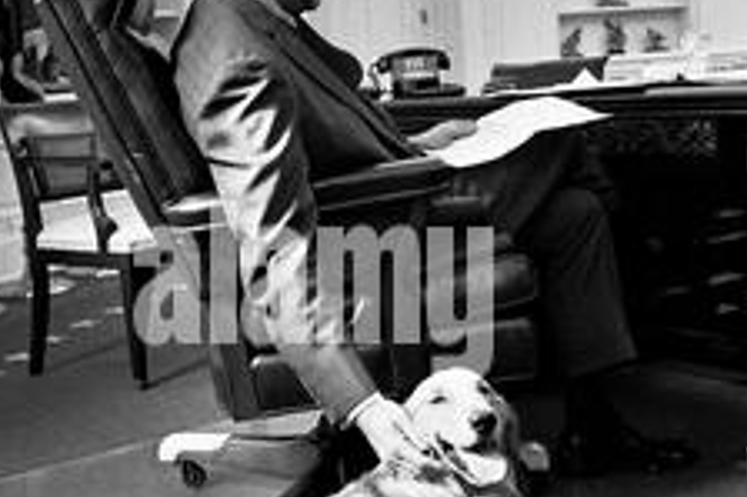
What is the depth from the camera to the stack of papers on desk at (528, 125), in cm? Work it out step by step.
Opposite edges: (435, 157), (578, 104)
Real size across the line of sight ≈ 25.4 cm
Size in pixels = sqrt((578 - 435)^2 + (157 - 104)^2) = 153 px
Focal length ≈ 1220 px
Depth = focal length * real size / size in pixels = 1220 * 25.4 / 153 = 202.5 cm
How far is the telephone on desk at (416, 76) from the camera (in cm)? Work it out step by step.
Opposite edges: (368, 74), (451, 71)
Real size across the line of sight ≈ 22.2 cm
Size in pixels = sqrt((451 - 368)^2 + (74 - 71)^2) = 83 px
Depth = focal length * real size / size in pixels = 1220 * 22.2 / 83 = 326.3 cm
